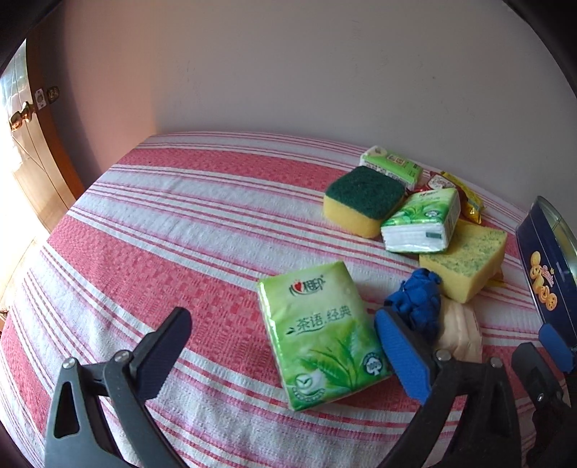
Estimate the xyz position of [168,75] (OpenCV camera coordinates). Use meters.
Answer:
(-0.198, -0.295, 0.256)

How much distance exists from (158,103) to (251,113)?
19.4 cm

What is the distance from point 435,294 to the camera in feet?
0.353

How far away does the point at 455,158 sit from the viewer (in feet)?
0.818

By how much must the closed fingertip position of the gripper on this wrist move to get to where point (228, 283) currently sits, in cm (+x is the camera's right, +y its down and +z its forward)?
(-3.7, -0.9, 1.6)

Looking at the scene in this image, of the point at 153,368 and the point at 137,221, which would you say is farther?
the point at 137,221

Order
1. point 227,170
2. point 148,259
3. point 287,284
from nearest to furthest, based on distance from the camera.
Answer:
point 287,284 < point 148,259 < point 227,170

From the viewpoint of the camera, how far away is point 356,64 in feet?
0.669

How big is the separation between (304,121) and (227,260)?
0.247 m

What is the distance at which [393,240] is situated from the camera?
0.493 ft

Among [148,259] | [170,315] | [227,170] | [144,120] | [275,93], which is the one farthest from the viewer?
[144,120]

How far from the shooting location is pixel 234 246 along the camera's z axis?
0.549ft

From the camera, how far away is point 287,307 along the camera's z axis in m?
0.108

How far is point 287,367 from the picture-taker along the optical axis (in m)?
0.091

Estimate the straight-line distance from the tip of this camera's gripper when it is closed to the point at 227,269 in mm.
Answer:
50

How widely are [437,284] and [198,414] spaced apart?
0.552ft

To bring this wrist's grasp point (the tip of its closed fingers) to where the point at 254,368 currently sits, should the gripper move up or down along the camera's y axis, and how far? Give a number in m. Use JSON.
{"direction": "down", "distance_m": 0.035}

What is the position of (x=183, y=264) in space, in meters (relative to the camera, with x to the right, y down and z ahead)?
(-0.076, 0.013, 0.156)

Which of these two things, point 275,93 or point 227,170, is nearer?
point 227,170

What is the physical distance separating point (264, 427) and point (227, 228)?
14.8cm

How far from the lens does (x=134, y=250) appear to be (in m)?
0.163

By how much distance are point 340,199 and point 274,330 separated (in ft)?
0.357

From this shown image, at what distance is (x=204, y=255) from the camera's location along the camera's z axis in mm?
162

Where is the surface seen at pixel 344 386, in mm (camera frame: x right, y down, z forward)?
(28, 64, 84)

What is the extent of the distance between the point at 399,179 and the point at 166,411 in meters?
0.279

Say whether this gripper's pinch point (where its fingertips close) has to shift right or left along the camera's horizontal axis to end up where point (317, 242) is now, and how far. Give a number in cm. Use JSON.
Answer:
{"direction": "right", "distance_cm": 2.7}

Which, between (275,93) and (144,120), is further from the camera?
(144,120)
